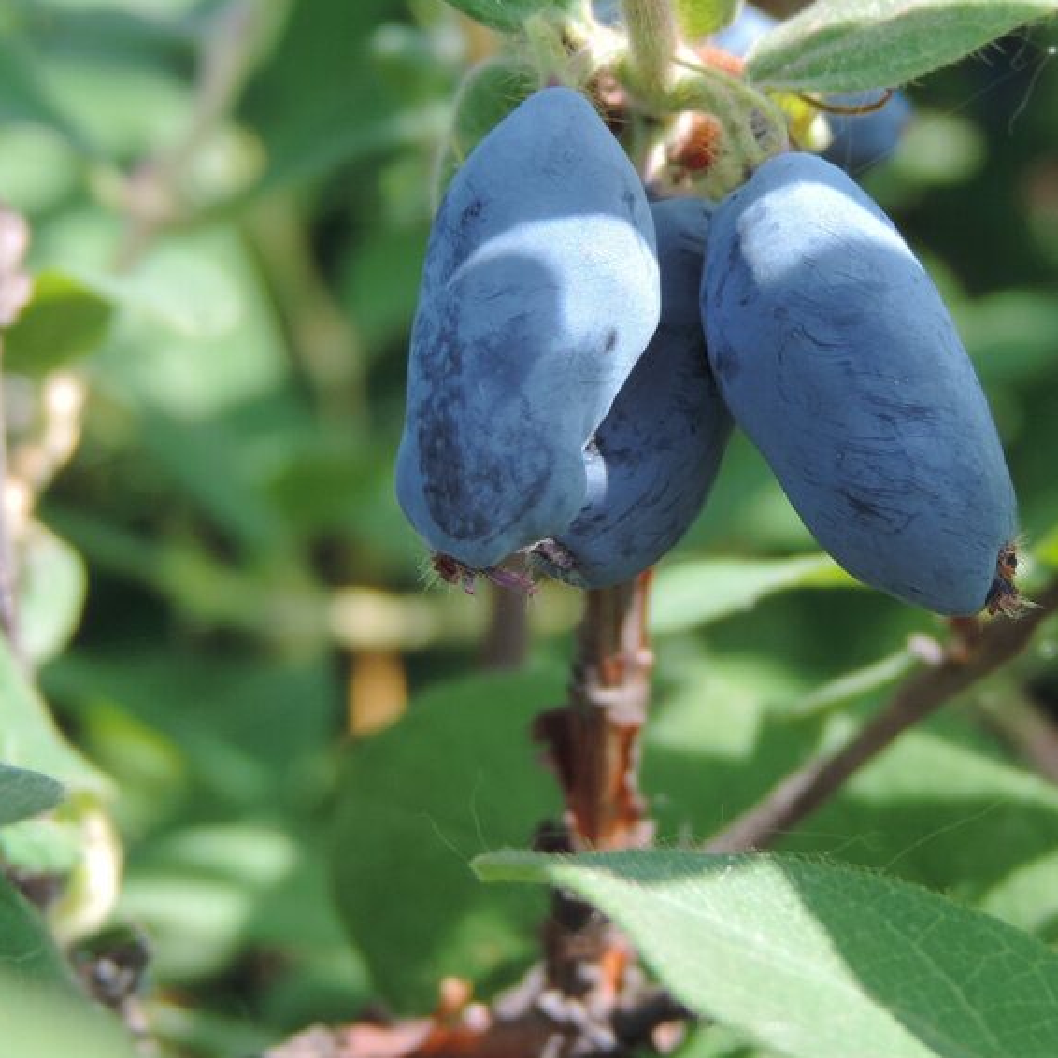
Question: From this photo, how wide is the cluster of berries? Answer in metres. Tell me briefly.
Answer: I'd say 0.023 m.

